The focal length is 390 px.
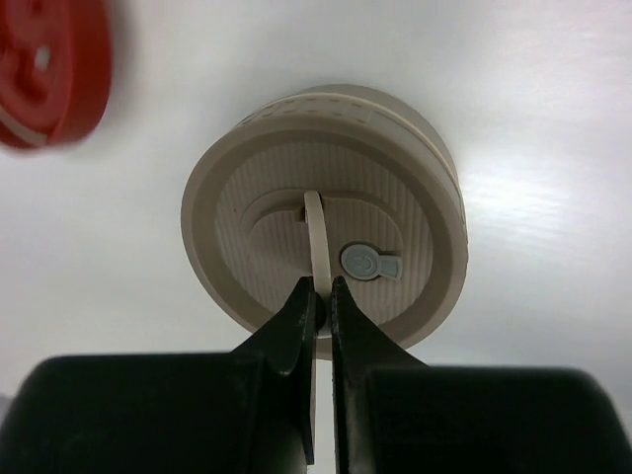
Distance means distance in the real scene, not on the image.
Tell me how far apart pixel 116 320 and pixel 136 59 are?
209mm

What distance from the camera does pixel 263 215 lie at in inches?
5.96

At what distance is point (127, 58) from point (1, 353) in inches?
14.31

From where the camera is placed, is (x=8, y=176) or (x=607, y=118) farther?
(x=8, y=176)

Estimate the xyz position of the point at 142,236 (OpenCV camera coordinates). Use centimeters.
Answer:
(-11.9, -0.1, 25.6)

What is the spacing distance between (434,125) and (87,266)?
0.859ft

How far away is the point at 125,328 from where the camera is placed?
312 millimetres

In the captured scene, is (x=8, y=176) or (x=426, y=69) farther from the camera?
(x=8, y=176)

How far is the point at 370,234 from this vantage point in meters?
0.148

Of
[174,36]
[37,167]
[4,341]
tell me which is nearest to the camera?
[174,36]

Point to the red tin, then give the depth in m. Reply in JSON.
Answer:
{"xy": [44, 69], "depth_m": 0.182}

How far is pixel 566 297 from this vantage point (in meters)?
0.200

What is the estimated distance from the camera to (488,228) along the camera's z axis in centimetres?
19.2

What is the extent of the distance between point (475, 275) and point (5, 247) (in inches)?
13.57

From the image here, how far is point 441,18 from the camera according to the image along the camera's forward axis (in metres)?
0.153

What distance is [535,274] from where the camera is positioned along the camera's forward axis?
0.198 m

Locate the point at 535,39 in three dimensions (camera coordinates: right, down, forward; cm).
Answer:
(8.4, -7.7, 14.9)

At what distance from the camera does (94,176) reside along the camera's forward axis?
0.789ft
